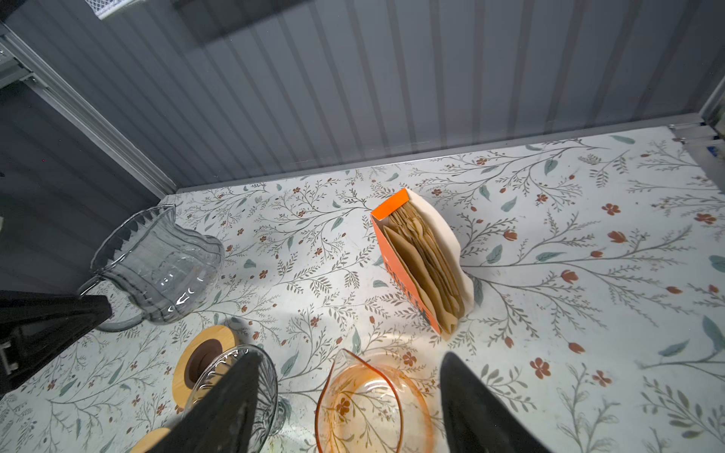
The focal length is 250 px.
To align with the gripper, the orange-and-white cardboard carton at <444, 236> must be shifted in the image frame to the left.
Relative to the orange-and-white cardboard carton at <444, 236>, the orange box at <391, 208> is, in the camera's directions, 2.2 inches left, 1.2 inches up and 0.6 inches forward.
